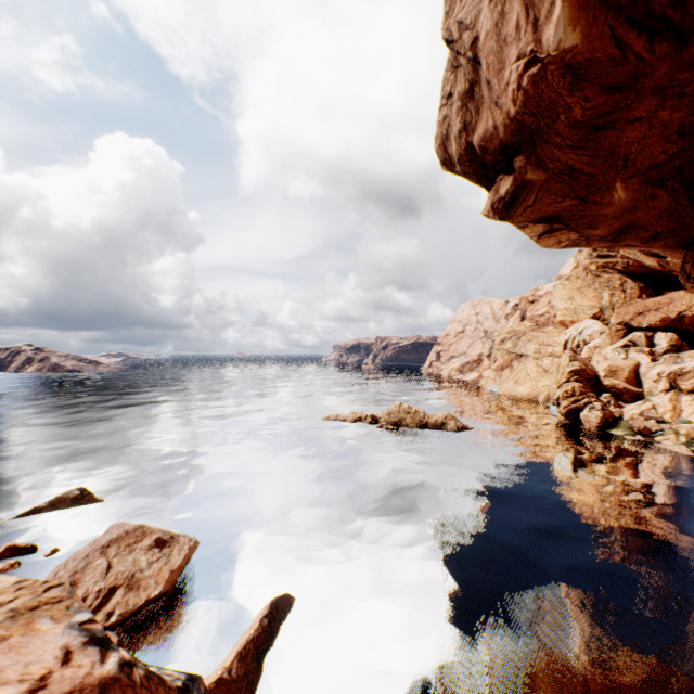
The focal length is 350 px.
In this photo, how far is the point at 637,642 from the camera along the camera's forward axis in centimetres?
1073

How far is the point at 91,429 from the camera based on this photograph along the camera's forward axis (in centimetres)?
3819

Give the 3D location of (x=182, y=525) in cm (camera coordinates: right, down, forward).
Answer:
(-840, 912, 1773)

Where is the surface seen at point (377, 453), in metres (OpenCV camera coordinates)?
(2.65, 9.14, 29.70)

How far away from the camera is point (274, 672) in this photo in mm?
9719

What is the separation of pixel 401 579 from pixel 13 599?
1334cm

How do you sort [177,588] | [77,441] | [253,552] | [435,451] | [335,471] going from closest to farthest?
1. [177,588]
2. [253,552]
3. [335,471]
4. [435,451]
5. [77,441]

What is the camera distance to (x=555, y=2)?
43.6ft

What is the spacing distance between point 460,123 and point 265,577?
2698 centimetres

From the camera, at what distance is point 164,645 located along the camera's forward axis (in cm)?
1062

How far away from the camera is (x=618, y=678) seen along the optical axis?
955cm

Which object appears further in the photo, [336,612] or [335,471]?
[335,471]

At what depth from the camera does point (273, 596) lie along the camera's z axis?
1268cm

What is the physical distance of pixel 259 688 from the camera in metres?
9.29

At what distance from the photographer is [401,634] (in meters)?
11.0

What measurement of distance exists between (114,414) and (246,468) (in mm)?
31601

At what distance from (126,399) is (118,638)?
2334 inches

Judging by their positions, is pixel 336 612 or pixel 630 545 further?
pixel 630 545

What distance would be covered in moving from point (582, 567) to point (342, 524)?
10620mm

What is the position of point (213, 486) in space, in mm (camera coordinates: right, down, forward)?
(-8798, 9154, 22797)

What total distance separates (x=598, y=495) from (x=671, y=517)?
3419mm

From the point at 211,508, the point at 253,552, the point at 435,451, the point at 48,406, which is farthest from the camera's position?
the point at 48,406
